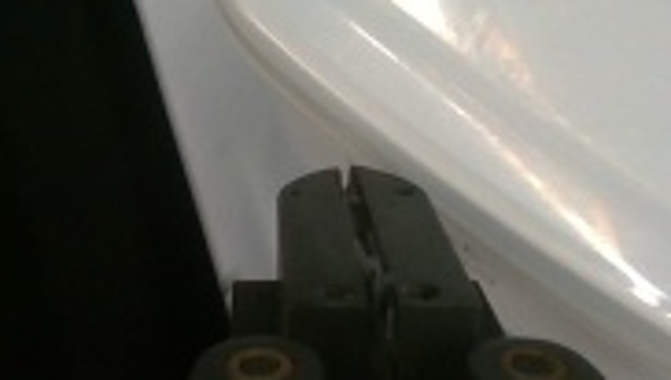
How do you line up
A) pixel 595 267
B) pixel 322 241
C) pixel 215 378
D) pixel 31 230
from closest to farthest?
pixel 215 378 < pixel 322 241 < pixel 595 267 < pixel 31 230

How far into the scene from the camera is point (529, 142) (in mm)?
156

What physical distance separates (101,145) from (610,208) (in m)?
0.164

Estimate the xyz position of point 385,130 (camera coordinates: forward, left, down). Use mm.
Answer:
(145, -9, -11)

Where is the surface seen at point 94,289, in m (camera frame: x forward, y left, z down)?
(0.238, 0.073, 0.030)

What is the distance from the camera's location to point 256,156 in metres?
0.171

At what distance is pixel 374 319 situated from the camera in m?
0.079

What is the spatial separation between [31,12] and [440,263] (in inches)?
9.23

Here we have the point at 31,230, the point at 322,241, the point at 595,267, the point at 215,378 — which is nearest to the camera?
the point at 215,378

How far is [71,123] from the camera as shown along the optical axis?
0.846 feet

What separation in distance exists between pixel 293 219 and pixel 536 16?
92mm

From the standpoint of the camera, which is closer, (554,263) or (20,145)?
(554,263)

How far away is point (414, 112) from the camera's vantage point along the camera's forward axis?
15.1 centimetres

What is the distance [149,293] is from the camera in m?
0.239

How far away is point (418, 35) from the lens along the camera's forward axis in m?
0.163

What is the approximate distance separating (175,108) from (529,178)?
0.251 feet

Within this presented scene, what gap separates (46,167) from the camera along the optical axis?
0.252 metres

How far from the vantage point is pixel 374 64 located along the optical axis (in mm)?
156

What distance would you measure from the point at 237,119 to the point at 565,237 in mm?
72

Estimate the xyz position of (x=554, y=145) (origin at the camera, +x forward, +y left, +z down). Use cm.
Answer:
(15.6, -4.2, -0.8)

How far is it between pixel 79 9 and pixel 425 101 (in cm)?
16.7

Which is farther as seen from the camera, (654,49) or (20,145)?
(20,145)

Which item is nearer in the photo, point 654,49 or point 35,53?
point 654,49
